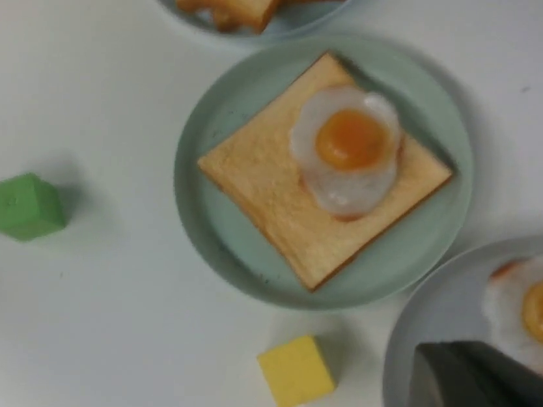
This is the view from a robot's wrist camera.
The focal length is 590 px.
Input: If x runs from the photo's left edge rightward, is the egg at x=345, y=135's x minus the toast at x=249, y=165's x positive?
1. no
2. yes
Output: 2
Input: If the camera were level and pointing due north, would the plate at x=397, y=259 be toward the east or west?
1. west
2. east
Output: 2
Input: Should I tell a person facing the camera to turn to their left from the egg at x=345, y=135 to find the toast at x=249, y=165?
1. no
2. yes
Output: 1
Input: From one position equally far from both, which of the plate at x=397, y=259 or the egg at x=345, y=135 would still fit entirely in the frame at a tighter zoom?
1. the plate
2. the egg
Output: 2
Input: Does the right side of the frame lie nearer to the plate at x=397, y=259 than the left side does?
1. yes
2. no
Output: 1
